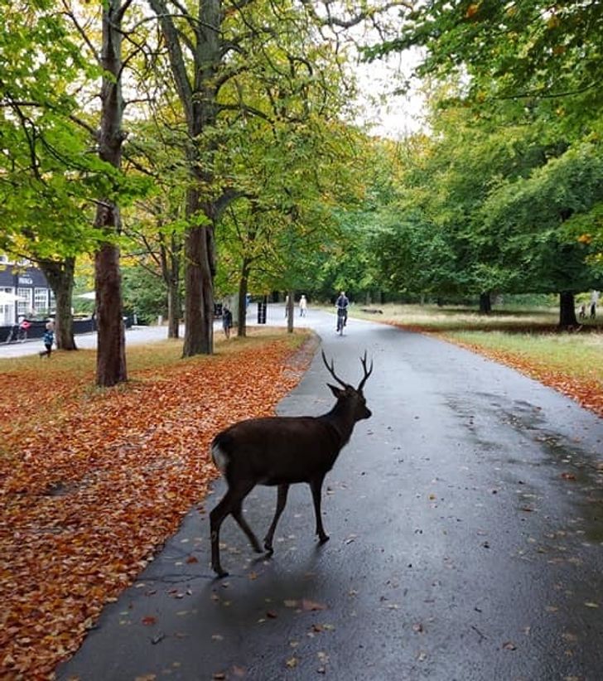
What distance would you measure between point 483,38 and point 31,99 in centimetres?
631

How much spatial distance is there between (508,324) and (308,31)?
85.6 feet

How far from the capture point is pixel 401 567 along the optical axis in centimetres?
473

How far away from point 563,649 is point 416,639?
858 mm

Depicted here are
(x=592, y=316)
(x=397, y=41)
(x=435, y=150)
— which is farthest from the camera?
(x=592, y=316)

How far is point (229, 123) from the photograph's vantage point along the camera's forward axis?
59.6ft

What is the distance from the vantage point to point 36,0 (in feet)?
23.6

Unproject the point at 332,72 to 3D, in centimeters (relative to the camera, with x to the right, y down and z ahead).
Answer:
(80, -693, 1591)

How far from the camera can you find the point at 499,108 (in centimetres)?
1131

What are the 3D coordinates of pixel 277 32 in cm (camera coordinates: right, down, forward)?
(-57, -737, 1473)

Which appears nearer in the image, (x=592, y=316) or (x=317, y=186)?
(x=317, y=186)

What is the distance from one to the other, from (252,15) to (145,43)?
5.70m

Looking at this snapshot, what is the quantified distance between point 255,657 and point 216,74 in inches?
672

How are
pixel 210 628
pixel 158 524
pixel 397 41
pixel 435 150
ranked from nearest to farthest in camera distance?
pixel 210 628 < pixel 158 524 < pixel 397 41 < pixel 435 150

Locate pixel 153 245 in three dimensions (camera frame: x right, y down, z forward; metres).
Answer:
(-8.49, -5.45, 35.31)

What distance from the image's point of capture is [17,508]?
20.6 ft

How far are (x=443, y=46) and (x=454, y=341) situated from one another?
18.6 metres

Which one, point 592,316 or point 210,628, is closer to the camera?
point 210,628

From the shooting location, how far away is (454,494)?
649 centimetres

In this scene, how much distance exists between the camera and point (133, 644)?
3684mm

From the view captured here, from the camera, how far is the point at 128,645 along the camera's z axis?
3668 mm

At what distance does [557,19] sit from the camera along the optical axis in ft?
27.0

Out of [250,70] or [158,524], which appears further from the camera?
[250,70]
